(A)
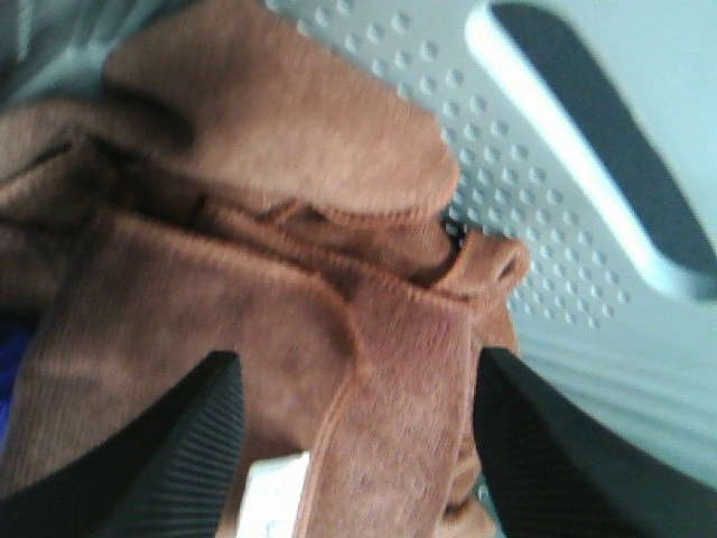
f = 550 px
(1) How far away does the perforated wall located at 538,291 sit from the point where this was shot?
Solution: 8.8 inches
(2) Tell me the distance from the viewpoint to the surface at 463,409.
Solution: 7.6 inches
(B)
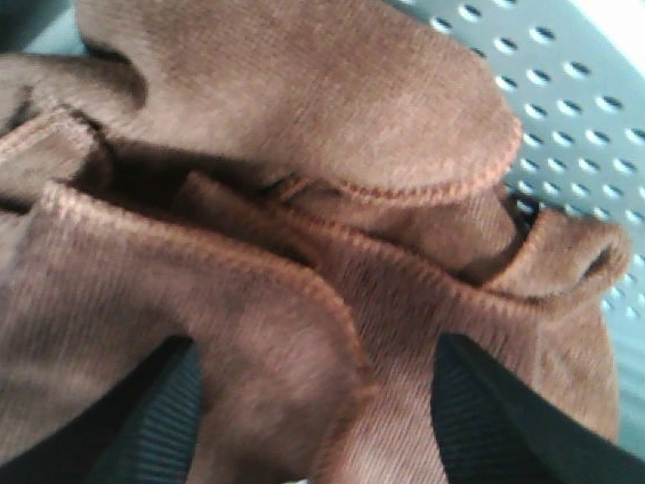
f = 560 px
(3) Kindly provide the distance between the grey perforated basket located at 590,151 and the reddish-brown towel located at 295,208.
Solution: 2.8 inches
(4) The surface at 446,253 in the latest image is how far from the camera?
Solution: 6.1 inches
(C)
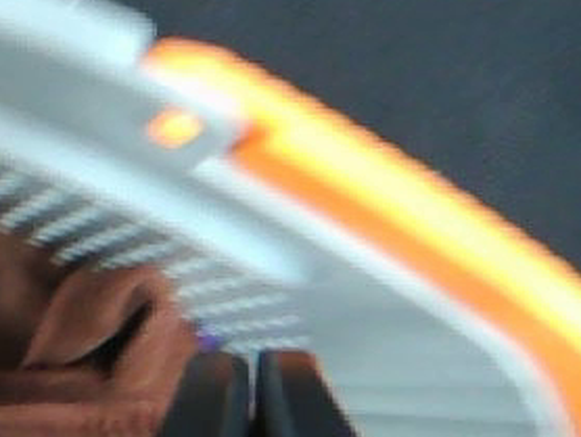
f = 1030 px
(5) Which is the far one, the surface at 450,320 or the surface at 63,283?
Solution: the surface at 63,283
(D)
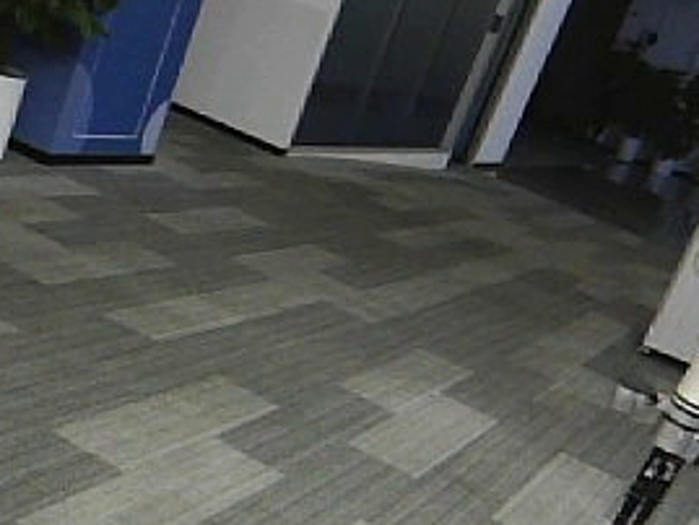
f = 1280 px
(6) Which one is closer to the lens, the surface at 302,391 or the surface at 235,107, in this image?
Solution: the surface at 302,391
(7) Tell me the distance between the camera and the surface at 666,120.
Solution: 292.3 inches
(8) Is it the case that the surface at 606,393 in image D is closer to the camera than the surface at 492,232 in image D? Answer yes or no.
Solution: yes
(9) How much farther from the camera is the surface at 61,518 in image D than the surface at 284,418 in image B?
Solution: 107.1 inches
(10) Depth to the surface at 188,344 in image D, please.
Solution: 163.9 inches
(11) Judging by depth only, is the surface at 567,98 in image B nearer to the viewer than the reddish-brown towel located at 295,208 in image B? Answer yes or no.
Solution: yes
